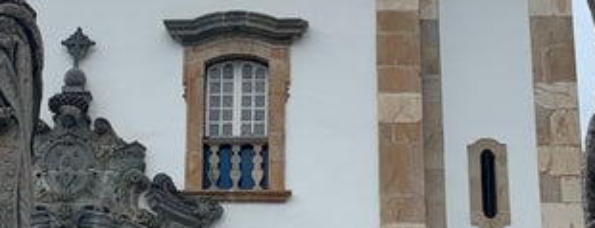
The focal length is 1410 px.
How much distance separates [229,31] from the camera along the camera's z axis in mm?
15040

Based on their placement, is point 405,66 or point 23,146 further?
point 405,66

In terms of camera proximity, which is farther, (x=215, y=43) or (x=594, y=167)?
(x=215, y=43)

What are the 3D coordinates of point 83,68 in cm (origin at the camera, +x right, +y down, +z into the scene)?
(-230, -49, 1503)

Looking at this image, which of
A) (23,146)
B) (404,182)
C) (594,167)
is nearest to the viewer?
(594,167)

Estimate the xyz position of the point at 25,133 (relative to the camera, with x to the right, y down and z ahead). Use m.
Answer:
(-1.52, 0.11, 7.84)

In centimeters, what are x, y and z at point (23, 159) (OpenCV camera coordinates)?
(-151, 25, 771)

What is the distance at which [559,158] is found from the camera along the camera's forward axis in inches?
580

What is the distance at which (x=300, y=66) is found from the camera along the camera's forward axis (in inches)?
589

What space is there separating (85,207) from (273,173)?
6.42ft

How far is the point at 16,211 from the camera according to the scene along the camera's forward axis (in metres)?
7.58

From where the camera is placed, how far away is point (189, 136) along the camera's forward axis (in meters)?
14.6

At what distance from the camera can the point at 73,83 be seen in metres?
14.8

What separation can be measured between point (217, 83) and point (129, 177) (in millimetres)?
1455

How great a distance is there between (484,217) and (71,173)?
4.29 meters

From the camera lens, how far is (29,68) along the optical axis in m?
8.09

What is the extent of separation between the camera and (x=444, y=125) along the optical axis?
49.3ft

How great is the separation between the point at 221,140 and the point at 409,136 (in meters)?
1.96

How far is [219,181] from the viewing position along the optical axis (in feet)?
48.0

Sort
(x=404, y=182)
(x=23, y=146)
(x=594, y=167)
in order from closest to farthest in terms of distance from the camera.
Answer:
(x=594, y=167) < (x=23, y=146) < (x=404, y=182)

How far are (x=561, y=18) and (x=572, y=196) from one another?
2.03 m

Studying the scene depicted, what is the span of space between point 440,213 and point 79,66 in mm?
4138
